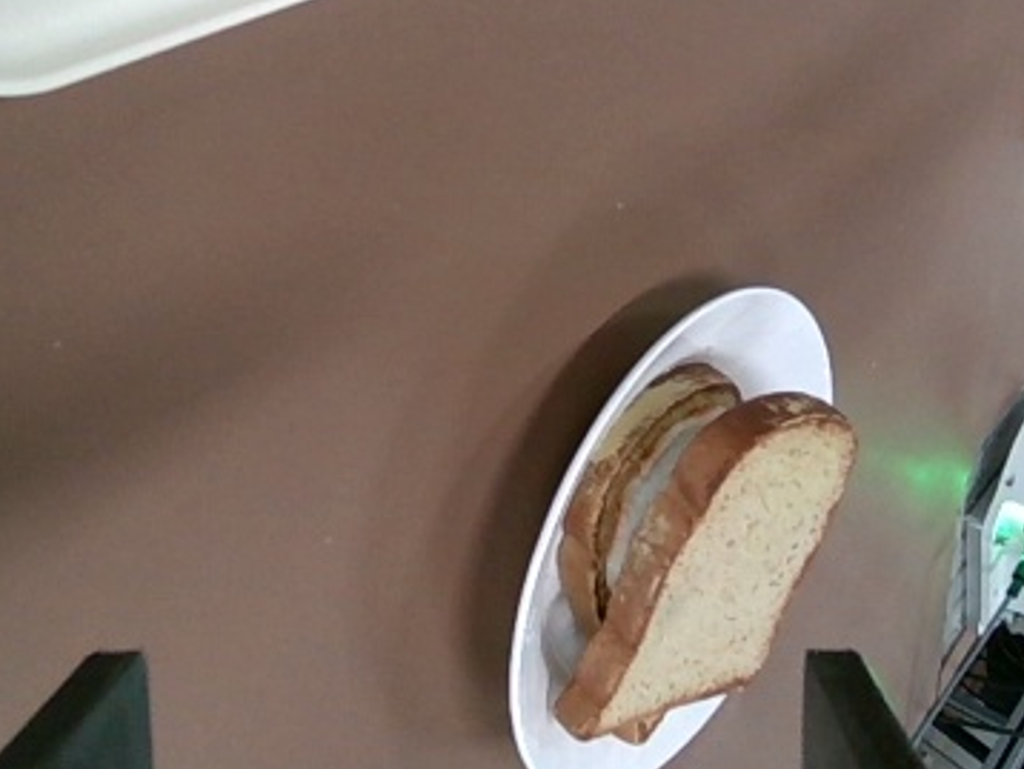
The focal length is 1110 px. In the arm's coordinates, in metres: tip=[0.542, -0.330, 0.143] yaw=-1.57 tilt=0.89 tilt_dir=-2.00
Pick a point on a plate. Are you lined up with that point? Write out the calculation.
Plate: at (616, 758)
Going straight down, the gripper lands at: (18, 356)
Error right in the image ≈ 0.186 m
Error up in the image ≈ -0.265 m
Image right, in the arm's axes = (cos(yaw), sin(yaw)) = (cos(-1.57), sin(-1.57)) = (0.001, -1.000)
Image up, in the arm's axes = (-sin(yaw), cos(yaw)) = (1.000, 0.001)
Move = error right × image right + error up × image up = 0.186 × (0.001, -1.000) + (-0.265) × (1.000, 0.001) = (-0.265, -0.186) m
Target = tip + move = (0.542, -0.330) + (-0.265, -0.186) = (0.277, -0.516) m
Distance to move = √((-0.265)² + (-0.186)²) = 0.324 m
Lined up (within 0.02 m)? 0.324 ≥ 0.02, so no
